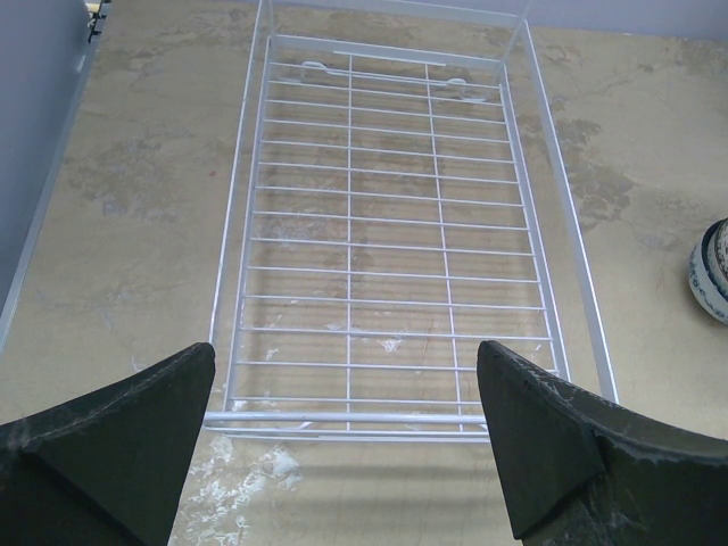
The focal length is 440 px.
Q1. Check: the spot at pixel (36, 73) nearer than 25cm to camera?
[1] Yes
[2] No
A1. [2] No

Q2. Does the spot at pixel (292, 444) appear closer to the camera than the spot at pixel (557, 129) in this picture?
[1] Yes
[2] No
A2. [1] Yes

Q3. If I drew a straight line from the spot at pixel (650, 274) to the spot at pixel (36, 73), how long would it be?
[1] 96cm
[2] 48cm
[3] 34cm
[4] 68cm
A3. [4] 68cm

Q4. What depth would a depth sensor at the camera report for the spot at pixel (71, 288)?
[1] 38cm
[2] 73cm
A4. [1] 38cm

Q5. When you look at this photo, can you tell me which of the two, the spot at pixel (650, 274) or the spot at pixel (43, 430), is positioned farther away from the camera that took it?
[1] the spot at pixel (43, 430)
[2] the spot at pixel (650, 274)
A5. [2] the spot at pixel (650, 274)

